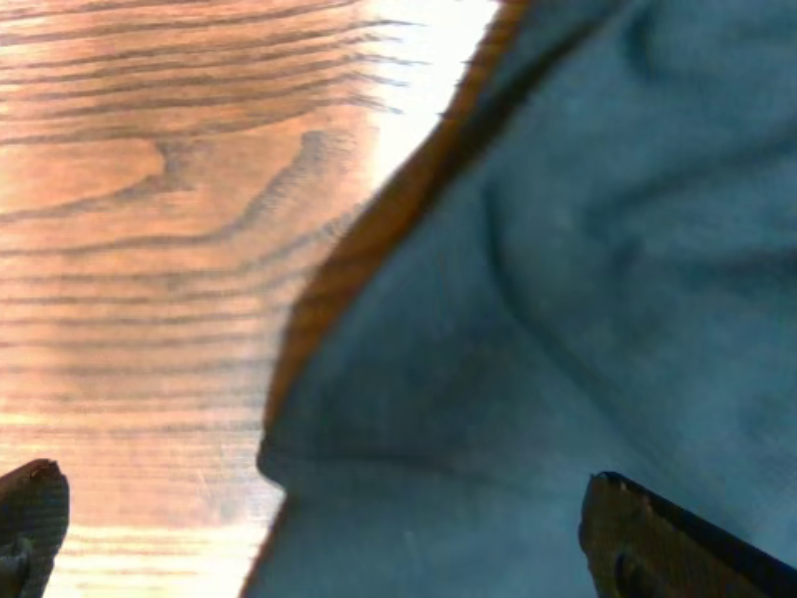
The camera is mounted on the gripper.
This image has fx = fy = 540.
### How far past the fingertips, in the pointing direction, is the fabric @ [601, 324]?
About 2.1 in.

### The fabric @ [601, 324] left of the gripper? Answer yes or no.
No.

